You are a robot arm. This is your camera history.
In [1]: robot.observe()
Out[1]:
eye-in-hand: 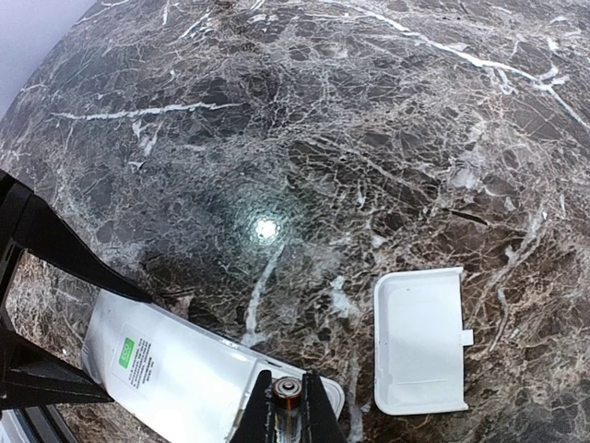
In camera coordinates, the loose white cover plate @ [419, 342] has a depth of 11.1 cm.
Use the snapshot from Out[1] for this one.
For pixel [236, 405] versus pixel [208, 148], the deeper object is pixel [208, 148].
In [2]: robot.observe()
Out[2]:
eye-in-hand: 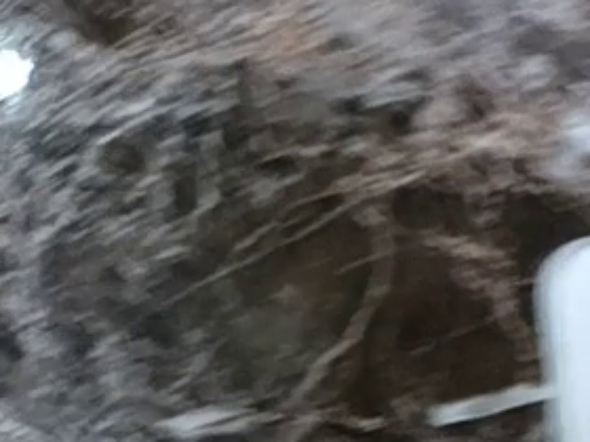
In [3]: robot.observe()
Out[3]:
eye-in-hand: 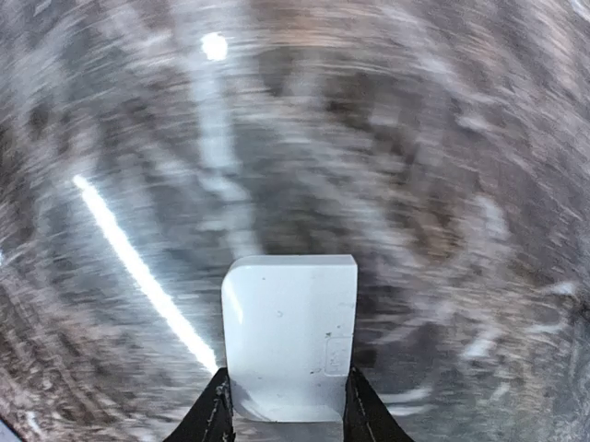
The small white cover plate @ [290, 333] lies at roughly 8.0 cm from the camera.
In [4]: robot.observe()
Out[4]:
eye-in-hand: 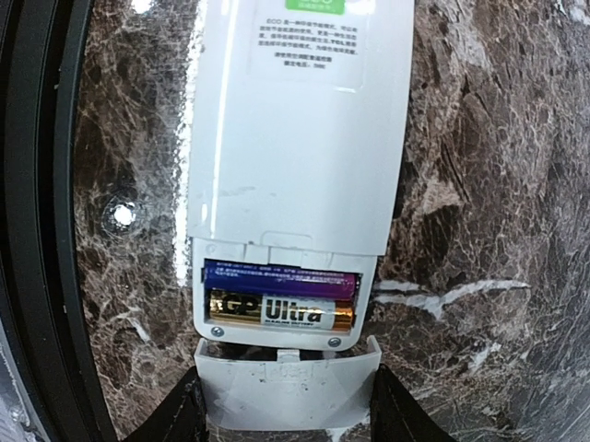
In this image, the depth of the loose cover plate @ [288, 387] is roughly 8.4 cm.
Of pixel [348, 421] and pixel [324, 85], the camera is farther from pixel [348, 421].
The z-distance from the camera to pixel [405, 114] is 7.3 cm.
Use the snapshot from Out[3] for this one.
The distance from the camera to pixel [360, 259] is 8.9 cm.
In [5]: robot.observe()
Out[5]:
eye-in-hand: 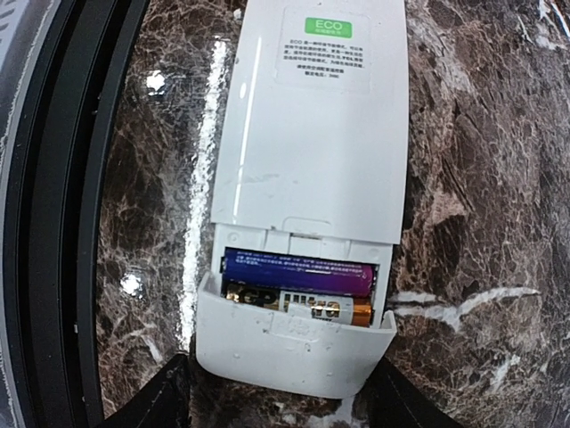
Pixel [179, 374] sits 8.3 cm from the camera.
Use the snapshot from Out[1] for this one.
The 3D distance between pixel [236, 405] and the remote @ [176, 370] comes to 3.1 cm.
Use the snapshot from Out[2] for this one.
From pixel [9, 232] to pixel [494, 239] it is 7.2 cm.
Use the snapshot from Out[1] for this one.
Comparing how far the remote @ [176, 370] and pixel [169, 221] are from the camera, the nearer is the remote @ [176, 370].
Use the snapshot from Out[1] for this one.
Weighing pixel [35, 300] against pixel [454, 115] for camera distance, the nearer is pixel [454, 115].
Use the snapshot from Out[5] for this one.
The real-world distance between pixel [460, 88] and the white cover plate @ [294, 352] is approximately 11.2 cm.
